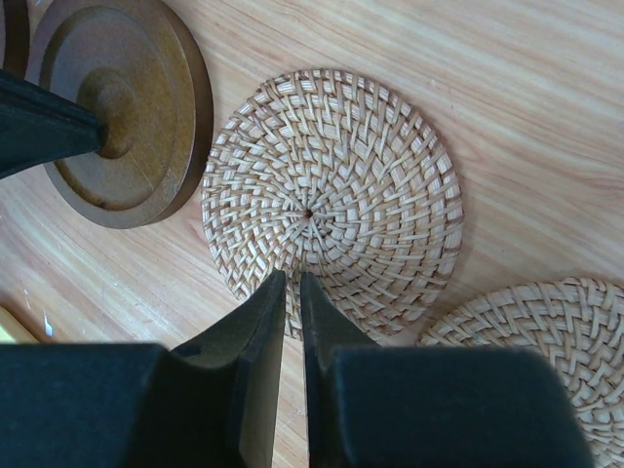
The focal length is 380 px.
### Which is the far one, pixel (506, 188) or pixel (244, 147)?
Pixel (244, 147), by depth.

### Which is the far one, pixel (179, 238) or pixel (468, 173)?
Pixel (179, 238), by depth.

### Which is the far one, pixel (73, 201) or pixel (163, 152)?
Pixel (73, 201), by depth.

### Camera-to-pixel (277, 449) range, in cm?
About 18.5cm from the camera.

### Please estimate how far pixel (73, 201) lies from pixel (244, 147). [cm]
Best guess: 10.6cm.

